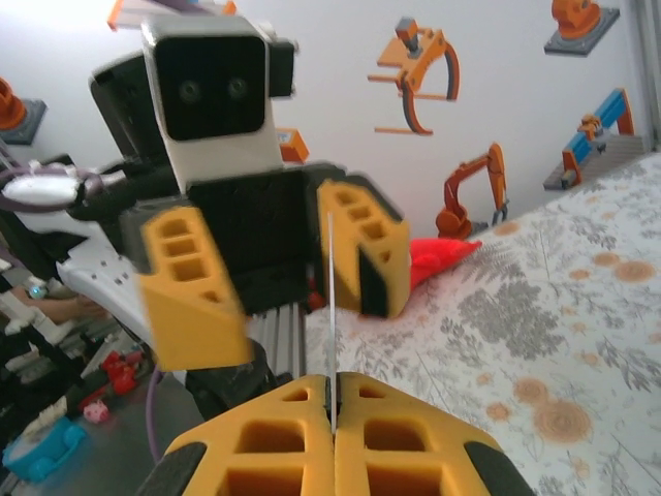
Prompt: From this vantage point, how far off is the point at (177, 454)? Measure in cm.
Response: 6.0 cm or so.

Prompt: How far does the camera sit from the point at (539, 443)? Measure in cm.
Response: Maybe 35.7 cm.

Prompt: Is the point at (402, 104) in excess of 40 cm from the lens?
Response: Yes

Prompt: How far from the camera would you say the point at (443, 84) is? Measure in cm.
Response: Depth: 67.5 cm.

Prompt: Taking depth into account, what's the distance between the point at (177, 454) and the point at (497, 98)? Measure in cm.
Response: Roughly 75.7 cm.

